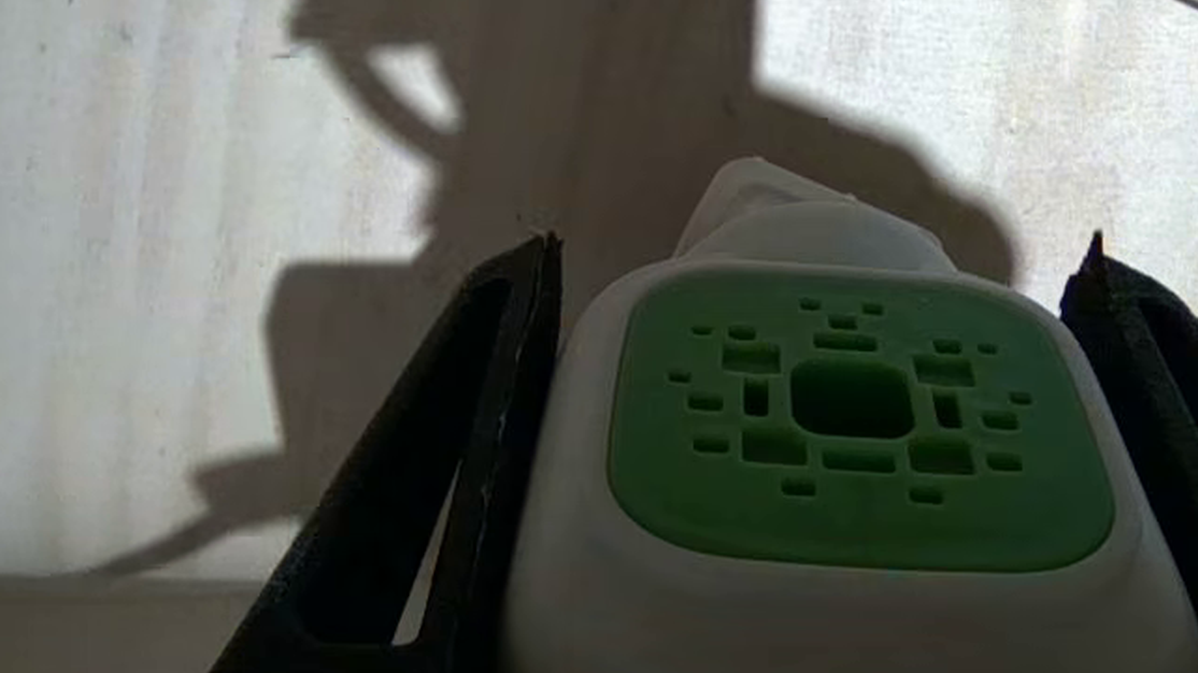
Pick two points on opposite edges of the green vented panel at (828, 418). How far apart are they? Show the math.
Actual span ≈ 3.4 cm
Edge pixels: (613, 406), (1090, 433)
Span in the image = √((1090 - 613)² + (433 - 406)²) = 478 px
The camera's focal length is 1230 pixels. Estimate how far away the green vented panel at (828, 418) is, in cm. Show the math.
Depth = focal length × actual span / span in the image = 1230 × 3.4 / 478 = 8.7 cm
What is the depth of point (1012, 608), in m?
0.076
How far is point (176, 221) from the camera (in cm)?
19.1
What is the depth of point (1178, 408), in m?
0.100
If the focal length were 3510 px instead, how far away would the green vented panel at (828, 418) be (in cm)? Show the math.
Depth = focal length × actual span / span in the image = 3510 × 3.4 / 478 = 25.0 cm
